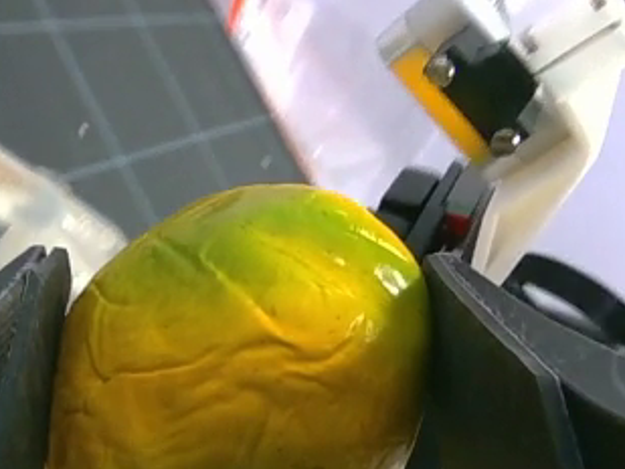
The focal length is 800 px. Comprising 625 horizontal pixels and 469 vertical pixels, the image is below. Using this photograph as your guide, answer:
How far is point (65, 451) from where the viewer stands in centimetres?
11.8

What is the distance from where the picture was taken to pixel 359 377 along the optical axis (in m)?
0.118

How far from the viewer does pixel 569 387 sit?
87mm

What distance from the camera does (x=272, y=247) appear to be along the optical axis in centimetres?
12.3

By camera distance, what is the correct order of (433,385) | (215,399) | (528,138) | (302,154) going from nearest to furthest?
(215,399) < (433,385) < (528,138) < (302,154)

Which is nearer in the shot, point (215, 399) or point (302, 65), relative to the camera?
point (215, 399)

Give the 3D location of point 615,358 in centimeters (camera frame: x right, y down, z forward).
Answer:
(3.7, 1.5, 9.9)

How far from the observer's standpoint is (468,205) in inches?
7.71

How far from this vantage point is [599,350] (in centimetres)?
10.1

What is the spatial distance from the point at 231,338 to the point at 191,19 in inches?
24.77

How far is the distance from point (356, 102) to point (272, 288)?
0.691 meters

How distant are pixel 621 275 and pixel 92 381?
2.275ft

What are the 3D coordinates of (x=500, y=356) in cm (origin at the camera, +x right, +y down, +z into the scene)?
(2.3, 1.5, 10.1)

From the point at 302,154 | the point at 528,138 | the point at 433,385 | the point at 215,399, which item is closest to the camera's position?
the point at 215,399

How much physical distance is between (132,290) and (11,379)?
2.3 cm

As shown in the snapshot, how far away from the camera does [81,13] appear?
571 millimetres

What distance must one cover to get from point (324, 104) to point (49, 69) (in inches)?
13.65

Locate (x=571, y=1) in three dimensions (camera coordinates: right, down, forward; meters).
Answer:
(0.045, -0.040, 0.137)

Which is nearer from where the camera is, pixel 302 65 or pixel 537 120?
pixel 537 120

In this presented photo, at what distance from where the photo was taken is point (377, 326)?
12.2cm

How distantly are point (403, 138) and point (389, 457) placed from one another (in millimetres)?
678

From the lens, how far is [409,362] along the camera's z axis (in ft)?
0.413

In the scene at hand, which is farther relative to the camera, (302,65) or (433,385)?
(302,65)
